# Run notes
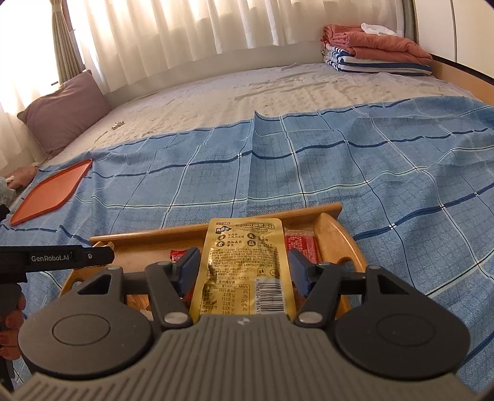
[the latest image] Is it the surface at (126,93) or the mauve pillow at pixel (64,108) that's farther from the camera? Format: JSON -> {"answer": "surface at (126,93)"}
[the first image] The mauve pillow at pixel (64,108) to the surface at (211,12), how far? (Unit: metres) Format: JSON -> {"answer_m": 1.056}
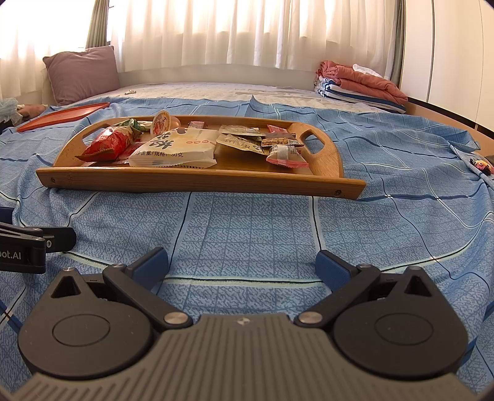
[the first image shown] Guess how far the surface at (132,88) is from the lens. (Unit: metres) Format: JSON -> {"answer_m": 1.363}
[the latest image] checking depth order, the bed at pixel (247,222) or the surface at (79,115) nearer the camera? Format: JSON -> {"answer": "bed at pixel (247,222)"}
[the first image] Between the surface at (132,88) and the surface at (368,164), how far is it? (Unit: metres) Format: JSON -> {"answer_m": 1.592}
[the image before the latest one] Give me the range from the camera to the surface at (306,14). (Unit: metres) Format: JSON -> {"answer_m": 1.028}
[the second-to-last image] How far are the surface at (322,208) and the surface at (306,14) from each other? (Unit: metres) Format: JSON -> {"answer_m": 1.371}
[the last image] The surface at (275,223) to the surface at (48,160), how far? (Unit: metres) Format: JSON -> {"answer_m": 0.359}
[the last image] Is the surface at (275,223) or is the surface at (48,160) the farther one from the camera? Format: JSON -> {"answer": "surface at (48,160)"}
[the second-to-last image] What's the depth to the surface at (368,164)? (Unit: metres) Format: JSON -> {"answer_m": 0.358}
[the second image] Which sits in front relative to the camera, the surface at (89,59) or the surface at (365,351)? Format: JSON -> {"answer": "surface at (365,351)"}
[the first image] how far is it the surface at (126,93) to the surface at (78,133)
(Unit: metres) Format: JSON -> {"answer_m": 0.472}
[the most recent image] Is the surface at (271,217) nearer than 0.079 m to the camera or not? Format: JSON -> {"answer": false}
